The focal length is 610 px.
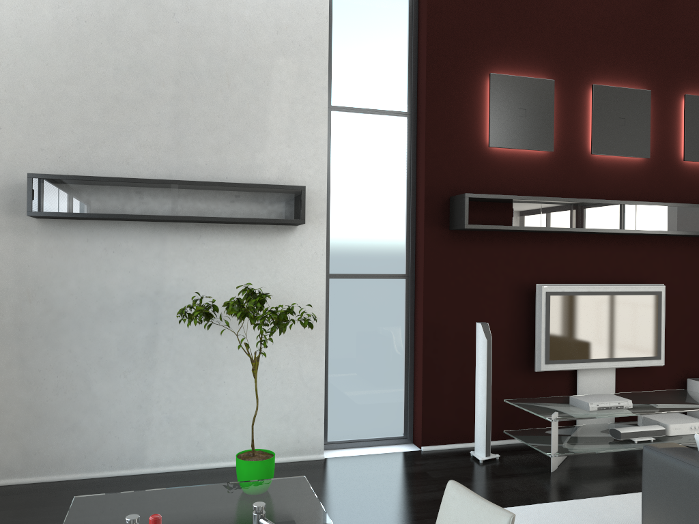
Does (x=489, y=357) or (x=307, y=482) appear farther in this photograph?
(x=489, y=357)

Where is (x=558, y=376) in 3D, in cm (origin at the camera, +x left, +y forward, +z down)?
(-201, 581, 110)

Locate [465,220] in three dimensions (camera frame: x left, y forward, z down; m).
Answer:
(-1.00, 5.20, -0.36)

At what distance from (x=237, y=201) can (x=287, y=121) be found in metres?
0.89

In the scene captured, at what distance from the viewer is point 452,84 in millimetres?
5493

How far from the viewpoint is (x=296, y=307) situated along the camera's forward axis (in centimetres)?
510

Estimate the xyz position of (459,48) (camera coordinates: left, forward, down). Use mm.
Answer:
(-1003, 5510, -1948)

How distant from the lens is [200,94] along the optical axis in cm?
487

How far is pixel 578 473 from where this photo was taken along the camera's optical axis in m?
4.86

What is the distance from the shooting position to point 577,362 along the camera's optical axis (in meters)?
5.64

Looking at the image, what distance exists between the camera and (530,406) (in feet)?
17.5

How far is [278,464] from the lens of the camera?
4.99 metres

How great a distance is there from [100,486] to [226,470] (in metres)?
0.94

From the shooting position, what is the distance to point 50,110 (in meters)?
4.57

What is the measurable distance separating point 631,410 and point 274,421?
3063 millimetres

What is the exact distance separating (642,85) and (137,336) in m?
5.34

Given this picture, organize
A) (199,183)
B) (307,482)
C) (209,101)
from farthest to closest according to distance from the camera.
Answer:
(209,101) > (199,183) > (307,482)

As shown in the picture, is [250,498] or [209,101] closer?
[250,498]

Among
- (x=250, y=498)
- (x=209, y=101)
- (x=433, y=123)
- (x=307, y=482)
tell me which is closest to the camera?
(x=250, y=498)

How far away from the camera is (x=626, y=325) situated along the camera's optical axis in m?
5.79

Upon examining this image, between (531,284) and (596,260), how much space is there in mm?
766

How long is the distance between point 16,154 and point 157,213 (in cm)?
114

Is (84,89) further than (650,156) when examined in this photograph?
No
